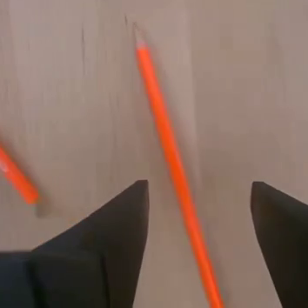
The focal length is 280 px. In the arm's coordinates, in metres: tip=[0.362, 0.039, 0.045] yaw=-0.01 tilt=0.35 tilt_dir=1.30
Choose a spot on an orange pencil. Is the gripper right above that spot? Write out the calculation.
Orange pencil: at (172, 160)
Going straight down, the gripper lands at: (185, 179)
Error right in the picture ≈ -0.007 m
Error up in the picture ≈ 0.011 m
Picture right, in the arm's axes = (cos(yaw), sin(yaw)) = (cos(-0.01), sin(-0.01)) = (1.000, -0.010)
Picture up, in the arm's axes = (-sin(yaw), cos(yaw)) = (0.010, 1.000)
Move = error right · picture right + error up · picture up = -0.007 · (1.000, -0.010) + 0.011 · (0.010, 1.000) = (-0.007, 0.011) m
New position = tip + move = (0.362, 0.039) + (-0.007, 0.011) = (0.355, 0.050) m
Length of the move = √((-0.007)² + 0.011²) = 0.013 m
Lined up (within 0.02 m)? 0.013 < 0.02, so yes
